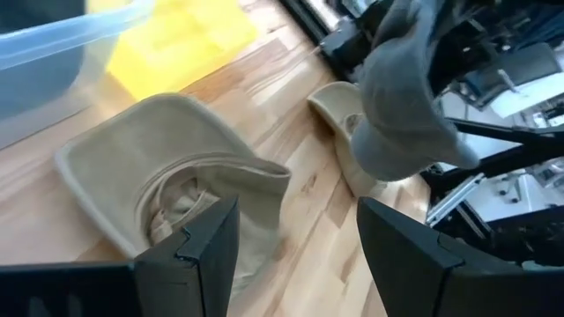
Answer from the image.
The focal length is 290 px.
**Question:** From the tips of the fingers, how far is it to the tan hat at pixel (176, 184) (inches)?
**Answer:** 9.2 inches

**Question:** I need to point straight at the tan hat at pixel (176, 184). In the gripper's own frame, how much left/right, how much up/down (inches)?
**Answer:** left by 5.0 inches / down by 2.9 inches

